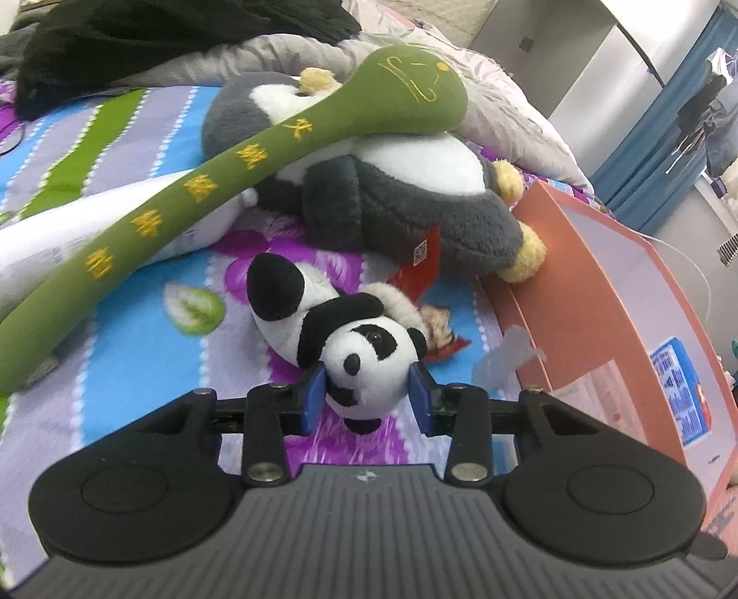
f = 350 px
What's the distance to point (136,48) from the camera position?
about 26.0 centimetres
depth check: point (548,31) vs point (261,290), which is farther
point (548,31)
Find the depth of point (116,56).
about 25.0 centimetres
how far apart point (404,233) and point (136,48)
about 38.8 centimetres
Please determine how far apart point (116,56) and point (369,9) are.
about 73.0 centimetres
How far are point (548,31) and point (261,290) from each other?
about 227.4 centimetres
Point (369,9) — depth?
about 70.7 centimetres
